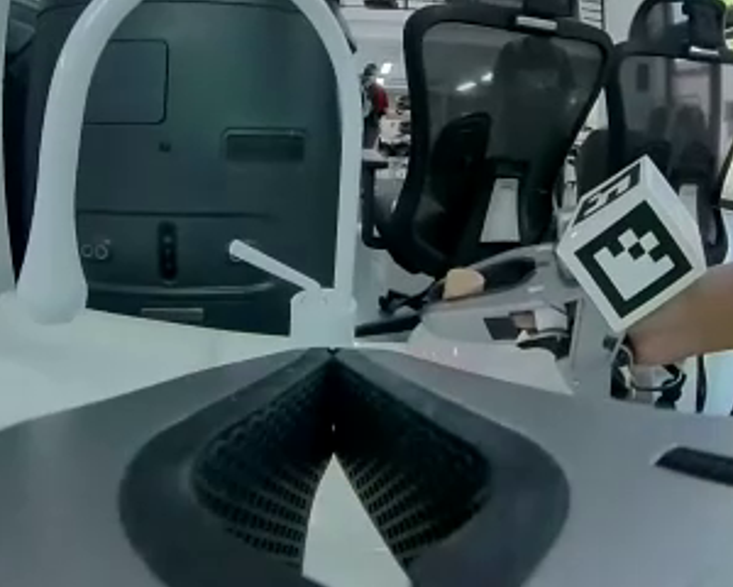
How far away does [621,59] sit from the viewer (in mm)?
649

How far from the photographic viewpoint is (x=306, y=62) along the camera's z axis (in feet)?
1.44

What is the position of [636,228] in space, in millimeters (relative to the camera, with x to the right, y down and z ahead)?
(147, -26, 178)

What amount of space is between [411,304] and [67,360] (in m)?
1.24

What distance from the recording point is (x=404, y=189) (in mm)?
852

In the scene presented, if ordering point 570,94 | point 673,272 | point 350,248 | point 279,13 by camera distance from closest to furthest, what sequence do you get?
point 673,272, point 350,248, point 279,13, point 570,94

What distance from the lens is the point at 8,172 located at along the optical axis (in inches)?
15.71

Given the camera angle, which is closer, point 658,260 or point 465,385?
point 465,385

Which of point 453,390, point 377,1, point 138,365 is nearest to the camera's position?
point 453,390

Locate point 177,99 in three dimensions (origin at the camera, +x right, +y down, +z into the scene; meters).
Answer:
(-0.260, -0.249, 0.410)

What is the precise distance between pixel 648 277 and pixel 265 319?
515mm

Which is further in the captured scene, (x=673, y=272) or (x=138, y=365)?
(x=138, y=365)

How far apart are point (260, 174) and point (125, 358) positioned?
0.961 ft

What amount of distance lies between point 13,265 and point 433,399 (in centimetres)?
63.7

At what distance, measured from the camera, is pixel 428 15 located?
1.854 ft

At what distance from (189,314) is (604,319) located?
532 mm

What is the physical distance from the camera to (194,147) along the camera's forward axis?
44.6 cm

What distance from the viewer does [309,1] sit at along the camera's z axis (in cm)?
15.6

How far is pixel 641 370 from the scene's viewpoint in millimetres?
238

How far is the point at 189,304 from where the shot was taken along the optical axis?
542 millimetres

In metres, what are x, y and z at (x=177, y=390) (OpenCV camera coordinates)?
(-0.042, 0.024, 0.081)

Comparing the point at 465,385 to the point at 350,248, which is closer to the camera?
the point at 465,385

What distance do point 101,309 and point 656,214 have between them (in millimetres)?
658
